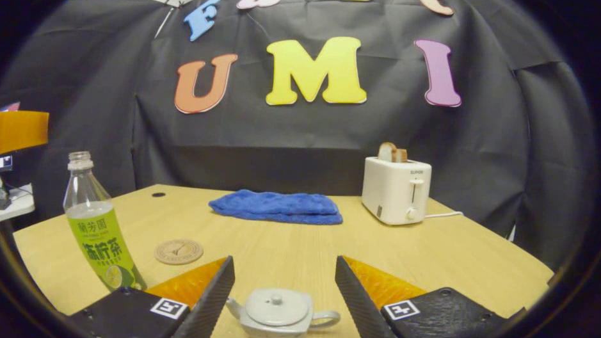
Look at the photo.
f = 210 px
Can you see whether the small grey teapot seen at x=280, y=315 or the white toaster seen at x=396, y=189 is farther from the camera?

white toaster

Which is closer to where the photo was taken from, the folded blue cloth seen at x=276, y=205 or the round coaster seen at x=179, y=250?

round coaster

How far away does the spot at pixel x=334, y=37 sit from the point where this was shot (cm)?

63.3

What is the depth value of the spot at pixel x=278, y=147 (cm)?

72.1

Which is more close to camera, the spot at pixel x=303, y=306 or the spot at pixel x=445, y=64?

spot at pixel x=303, y=306

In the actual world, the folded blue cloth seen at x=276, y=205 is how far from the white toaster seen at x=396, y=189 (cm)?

32.1

